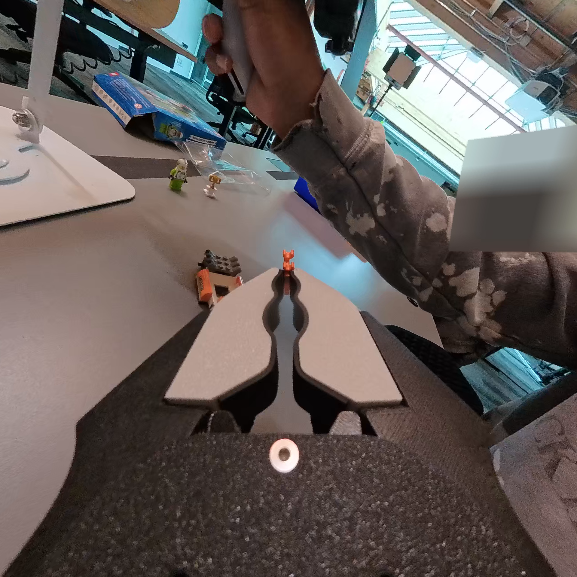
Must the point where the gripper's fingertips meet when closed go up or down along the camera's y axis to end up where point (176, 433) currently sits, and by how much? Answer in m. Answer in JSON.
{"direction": "down", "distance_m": 0.043}

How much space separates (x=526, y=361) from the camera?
3.617 m

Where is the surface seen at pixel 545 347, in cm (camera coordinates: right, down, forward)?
(26.1, 6.0, 24.6)

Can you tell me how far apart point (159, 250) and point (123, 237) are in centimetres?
3.2

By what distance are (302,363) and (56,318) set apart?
17.3 centimetres

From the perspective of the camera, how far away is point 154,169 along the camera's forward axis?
1.182ft

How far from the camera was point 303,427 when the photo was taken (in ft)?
0.643

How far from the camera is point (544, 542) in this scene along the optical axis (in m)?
0.196

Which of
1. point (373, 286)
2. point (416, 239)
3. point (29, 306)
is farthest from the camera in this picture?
point (373, 286)

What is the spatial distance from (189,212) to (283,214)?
0.823ft

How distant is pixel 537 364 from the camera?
3.607 m

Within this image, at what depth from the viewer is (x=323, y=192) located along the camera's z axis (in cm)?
23.5

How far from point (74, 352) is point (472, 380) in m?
2.969

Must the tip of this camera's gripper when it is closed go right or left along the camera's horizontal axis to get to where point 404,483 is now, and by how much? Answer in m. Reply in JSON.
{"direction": "right", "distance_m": 0.023}

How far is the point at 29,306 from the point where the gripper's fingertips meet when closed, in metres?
0.162

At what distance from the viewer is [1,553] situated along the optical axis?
0.298 ft

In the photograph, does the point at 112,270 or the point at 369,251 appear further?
the point at 369,251

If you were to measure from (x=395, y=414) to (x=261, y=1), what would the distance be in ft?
0.863

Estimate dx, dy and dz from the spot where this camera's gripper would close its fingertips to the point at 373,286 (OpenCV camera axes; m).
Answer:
(0.185, 0.005, 0.379)

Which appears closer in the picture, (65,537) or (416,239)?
(65,537)

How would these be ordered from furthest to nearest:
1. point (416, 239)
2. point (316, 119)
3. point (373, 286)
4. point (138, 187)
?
point (373, 286) > point (138, 187) > point (416, 239) > point (316, 119)

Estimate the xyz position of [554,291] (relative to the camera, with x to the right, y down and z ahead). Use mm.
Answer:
(260, 3, 236)

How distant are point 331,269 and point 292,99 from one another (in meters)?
0.299

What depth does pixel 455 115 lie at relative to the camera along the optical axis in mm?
4796

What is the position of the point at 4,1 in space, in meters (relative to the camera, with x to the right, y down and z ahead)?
(-1.615, -1.632, 1.377)

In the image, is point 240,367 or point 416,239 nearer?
point 240,367

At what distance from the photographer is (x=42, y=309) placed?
154mm
